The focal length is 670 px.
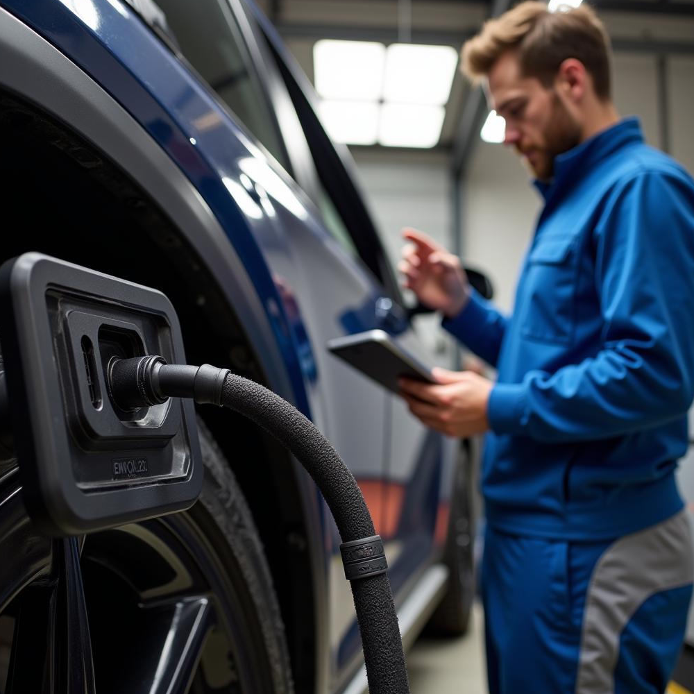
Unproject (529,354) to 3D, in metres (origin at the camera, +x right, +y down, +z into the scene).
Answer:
(0.30, 0.01, 1.11)

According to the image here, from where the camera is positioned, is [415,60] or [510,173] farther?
[510,173]

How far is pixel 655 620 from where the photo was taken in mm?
1008

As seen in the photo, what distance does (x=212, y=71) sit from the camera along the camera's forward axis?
0.96 metres

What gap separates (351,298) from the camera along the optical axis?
42.7 inches

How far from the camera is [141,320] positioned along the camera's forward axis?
1.40 ft

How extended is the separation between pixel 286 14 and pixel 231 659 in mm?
5184

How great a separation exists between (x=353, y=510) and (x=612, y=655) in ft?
2.51

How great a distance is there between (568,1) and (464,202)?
127 inches

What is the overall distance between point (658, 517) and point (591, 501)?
0.39 feet

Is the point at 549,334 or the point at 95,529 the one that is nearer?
the point at 95,529

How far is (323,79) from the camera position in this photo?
5.46m

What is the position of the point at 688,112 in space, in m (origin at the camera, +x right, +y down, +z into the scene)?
(2.91, -2.01, 5.74)

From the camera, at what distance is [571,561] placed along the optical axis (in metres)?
1.02

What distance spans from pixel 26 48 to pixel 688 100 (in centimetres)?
649

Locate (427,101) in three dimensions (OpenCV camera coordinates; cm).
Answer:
(69, -210, 574)

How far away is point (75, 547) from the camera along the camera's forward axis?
456 mm

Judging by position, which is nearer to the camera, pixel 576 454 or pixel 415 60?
pixel 576 454

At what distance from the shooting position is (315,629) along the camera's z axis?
0.75 meters

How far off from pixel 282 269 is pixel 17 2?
0.39 metres

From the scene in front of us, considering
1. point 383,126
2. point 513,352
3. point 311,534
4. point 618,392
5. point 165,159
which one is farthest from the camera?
point 383,126

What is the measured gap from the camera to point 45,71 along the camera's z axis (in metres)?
0.42

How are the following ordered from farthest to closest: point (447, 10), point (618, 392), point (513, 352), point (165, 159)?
1. point (447, 10)
2. point (513, 352)
3. point (618, 392)
4. point (165, 159)
